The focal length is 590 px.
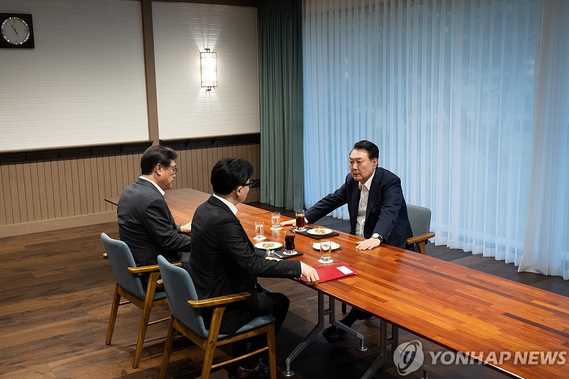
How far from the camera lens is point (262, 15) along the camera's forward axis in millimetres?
8388

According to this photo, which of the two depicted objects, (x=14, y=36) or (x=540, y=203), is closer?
(x=540, y=203)

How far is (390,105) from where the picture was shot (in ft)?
21.5

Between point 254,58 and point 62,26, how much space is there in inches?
107

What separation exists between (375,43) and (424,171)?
5.20ft

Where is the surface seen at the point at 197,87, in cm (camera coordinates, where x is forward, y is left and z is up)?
(819, 122, 142)

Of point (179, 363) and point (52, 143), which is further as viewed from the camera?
point (52, 143)

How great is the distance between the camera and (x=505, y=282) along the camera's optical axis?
289cm

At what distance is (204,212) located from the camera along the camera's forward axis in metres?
3.06

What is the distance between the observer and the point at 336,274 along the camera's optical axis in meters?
3.05

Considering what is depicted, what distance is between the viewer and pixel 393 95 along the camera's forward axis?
652 centimetres

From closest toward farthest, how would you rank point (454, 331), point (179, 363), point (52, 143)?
1. point (454, 331)
2. point (179, 363)
3. point (52, 143)

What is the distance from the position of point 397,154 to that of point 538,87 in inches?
73.6

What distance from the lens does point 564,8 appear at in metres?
4.82

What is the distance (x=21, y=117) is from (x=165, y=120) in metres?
1.83

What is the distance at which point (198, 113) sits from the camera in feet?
27.1

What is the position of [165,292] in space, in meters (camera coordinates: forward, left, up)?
(3.28, 0.67, -0.58)

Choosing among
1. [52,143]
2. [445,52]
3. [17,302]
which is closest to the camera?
[17,302]

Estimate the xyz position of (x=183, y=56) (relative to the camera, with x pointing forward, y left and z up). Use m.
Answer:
(8.03, 1.38, 1.83)

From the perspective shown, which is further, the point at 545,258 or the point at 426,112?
the point at 426,112

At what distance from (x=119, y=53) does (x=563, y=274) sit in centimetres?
574

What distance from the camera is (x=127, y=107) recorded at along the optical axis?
25.2ft

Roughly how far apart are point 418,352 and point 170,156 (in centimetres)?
207
